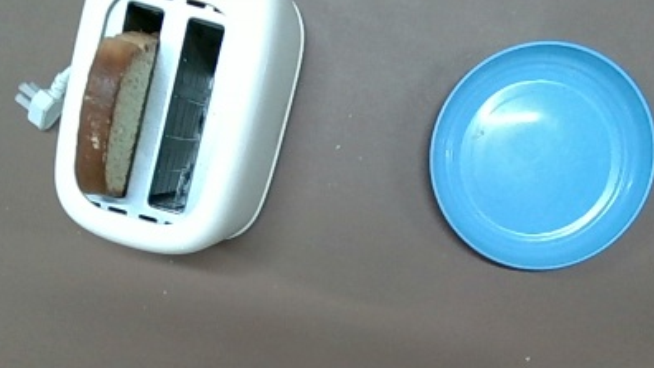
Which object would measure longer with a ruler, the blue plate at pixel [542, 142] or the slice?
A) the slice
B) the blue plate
B) the blue plate
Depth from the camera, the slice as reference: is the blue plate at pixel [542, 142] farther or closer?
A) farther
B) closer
A) farther
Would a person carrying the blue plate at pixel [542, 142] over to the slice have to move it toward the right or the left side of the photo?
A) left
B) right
A) left
